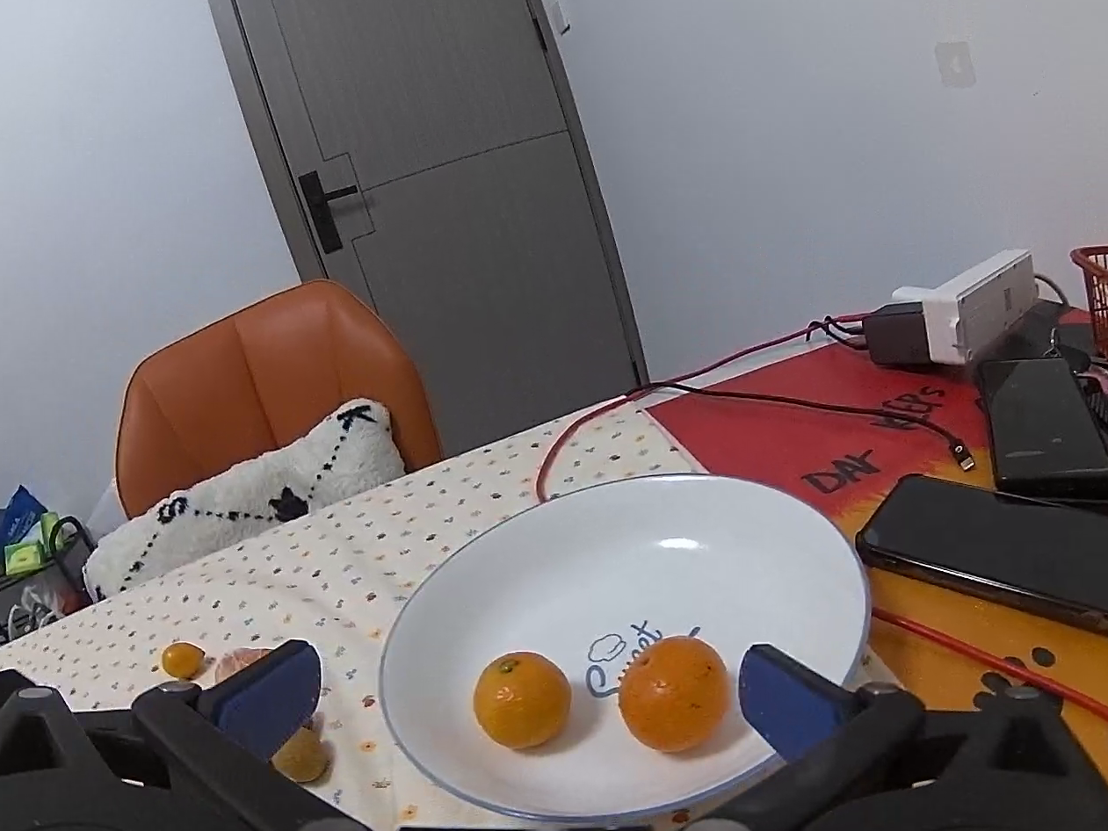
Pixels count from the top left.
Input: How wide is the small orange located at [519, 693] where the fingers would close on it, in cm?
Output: 3.8 cm.
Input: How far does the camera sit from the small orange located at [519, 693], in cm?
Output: 24.2 cm.
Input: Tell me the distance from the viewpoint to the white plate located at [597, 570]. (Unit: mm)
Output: 336 mm.
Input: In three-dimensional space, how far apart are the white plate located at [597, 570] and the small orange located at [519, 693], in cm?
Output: 10.8 cm.
